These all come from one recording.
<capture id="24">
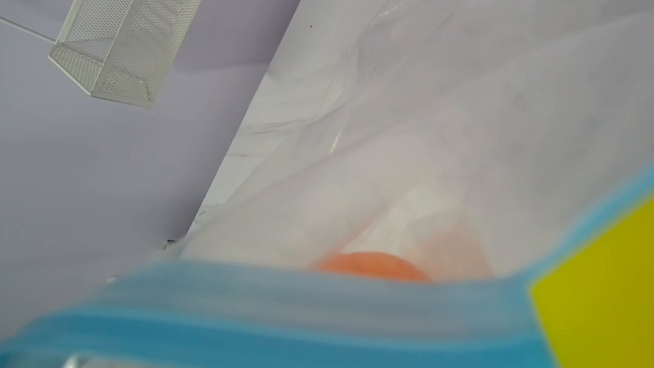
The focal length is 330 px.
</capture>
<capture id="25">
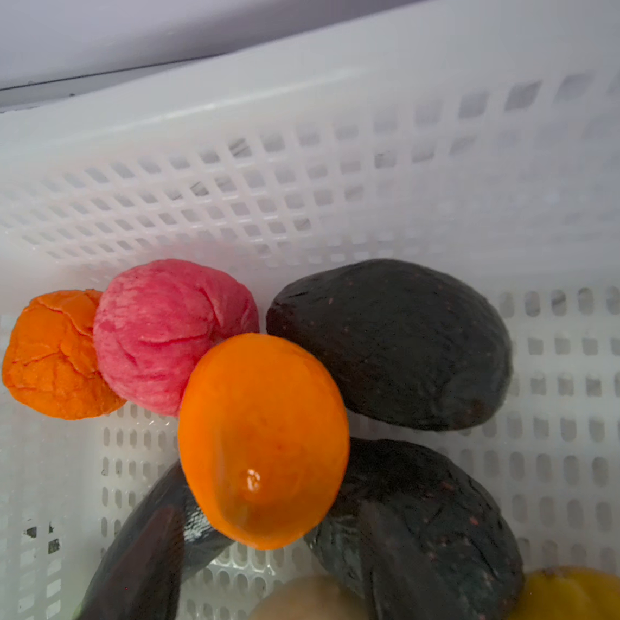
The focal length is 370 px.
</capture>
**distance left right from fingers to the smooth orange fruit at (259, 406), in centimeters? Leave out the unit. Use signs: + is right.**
-0.1

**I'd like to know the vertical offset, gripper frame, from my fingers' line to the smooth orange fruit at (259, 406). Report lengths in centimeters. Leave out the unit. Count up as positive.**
1.9

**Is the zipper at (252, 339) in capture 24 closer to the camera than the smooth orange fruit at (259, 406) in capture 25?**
yes

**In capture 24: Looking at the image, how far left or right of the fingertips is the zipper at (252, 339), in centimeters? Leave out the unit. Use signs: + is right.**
-2.3

